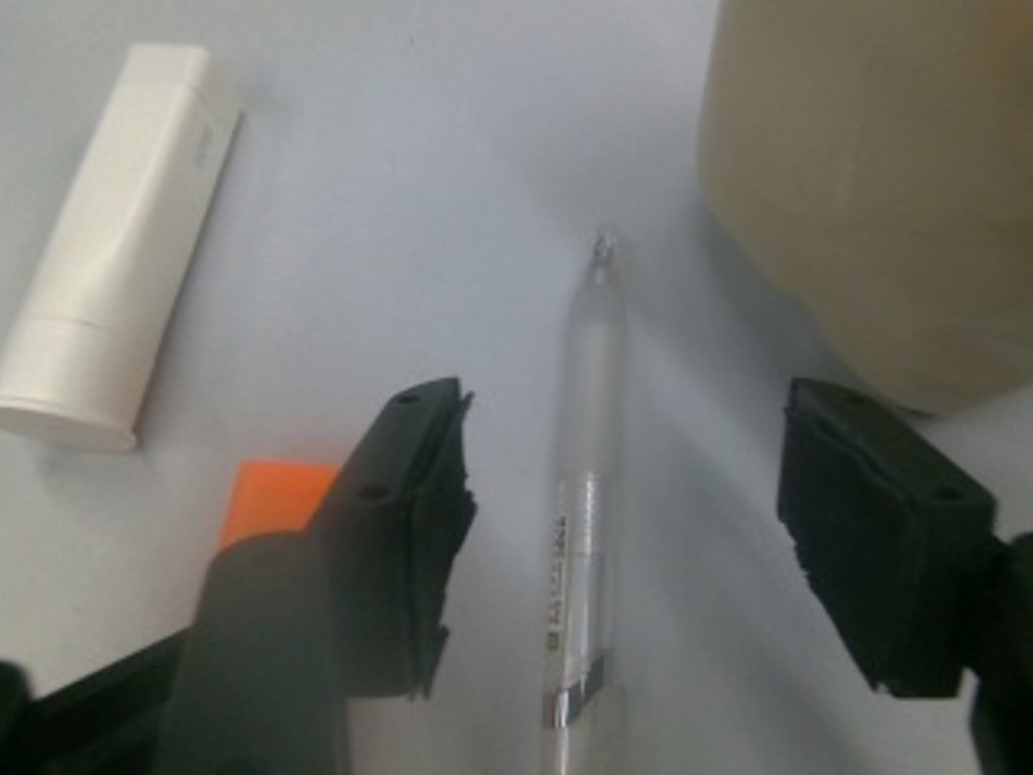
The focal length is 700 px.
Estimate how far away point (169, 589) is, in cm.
13.4
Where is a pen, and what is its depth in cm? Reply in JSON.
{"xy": [579, 676], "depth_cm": 12.5}
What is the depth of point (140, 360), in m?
0.136
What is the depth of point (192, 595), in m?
0.133
